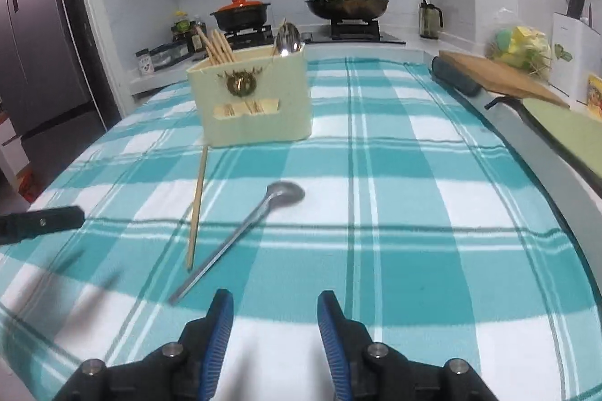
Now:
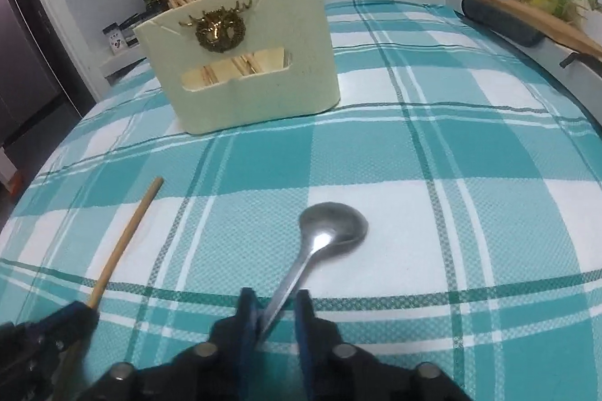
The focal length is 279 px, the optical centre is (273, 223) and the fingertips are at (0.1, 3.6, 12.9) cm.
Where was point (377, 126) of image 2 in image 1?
[329, 150]
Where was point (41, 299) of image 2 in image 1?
[89, 235]
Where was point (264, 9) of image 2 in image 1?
[269, 74]
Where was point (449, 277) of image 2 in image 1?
[350, 219]
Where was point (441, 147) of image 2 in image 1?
[365, 162]
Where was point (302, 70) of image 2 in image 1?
[287, 114]
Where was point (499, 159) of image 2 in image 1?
[405, 168]
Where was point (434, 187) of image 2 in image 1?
[352, 180]
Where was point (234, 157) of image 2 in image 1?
[240, 161]
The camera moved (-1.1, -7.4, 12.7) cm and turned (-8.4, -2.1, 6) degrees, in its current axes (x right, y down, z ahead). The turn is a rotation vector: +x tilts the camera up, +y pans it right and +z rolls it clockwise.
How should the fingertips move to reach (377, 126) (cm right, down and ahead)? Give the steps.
Match in image 1: (329, 150)
Lens distortion: too large to triangulate
Depth ≈ 19.7 cm
Right of the camera ≈ 8.1 cm
Down from the camera ≈ -7.5 cm
From the fingertips = (right, down, depth) - fingertips = (8.1, -7.5, 19.7) - (0.1, 3.6, 12.9) = (8.0, -11.1, 6.8) cm
Between the fingers? no
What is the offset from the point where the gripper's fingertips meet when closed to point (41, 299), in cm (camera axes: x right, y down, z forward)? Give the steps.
Match in image 1: (89, 235)
Lens distortion: too large to triangulate
Depth ≈ 18.1 cm
Right of the camera ≈ -21.3 cm
Down from the camera ≈ 7.0 cm
From the fingertips = (right, down, depth) - fingertips = (-21.3, 7.0, 18.1) - (0.1, 3.6, 12.9) = (-21.4, 3.4, 5.2) cm
Between the fingers? no
